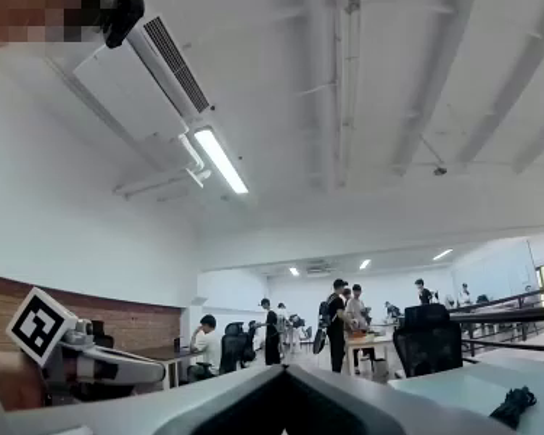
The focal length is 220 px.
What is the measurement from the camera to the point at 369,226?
3.54m

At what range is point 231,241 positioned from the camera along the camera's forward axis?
13.230 ft

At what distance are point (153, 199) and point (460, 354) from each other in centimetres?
408.8

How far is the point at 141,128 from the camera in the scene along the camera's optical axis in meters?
1.83

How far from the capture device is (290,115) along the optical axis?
2.66 meters

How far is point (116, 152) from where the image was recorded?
2538mm

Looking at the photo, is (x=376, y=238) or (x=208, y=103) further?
(x=376, y=238)

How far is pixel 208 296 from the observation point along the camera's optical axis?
4.11 m

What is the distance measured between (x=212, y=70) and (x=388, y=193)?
130.61 inches

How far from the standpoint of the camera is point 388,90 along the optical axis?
2399 mm

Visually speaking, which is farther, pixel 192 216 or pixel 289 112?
pixel 192 216

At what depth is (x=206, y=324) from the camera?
2.76 metres

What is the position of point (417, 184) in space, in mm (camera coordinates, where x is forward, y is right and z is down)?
(3654, 2684, -701)

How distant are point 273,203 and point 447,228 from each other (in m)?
3.20

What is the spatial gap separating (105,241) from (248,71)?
8.224 ft

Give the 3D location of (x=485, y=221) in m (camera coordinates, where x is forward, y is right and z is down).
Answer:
(3.028, 3.901, -0.117)

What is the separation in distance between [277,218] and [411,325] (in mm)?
2999

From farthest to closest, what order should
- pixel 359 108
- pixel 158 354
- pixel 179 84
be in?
pixel 359 108 > pixel 158 354 > pixel 179 84

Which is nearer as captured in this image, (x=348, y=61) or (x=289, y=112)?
(x=348, y=61)

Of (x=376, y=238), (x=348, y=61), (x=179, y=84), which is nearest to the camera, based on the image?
(x=179, y=84)

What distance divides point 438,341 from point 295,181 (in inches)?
124.40

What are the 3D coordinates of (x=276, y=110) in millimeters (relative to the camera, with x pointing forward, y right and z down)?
(2592, 41, -1290)

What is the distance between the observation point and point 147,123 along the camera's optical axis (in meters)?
1.80
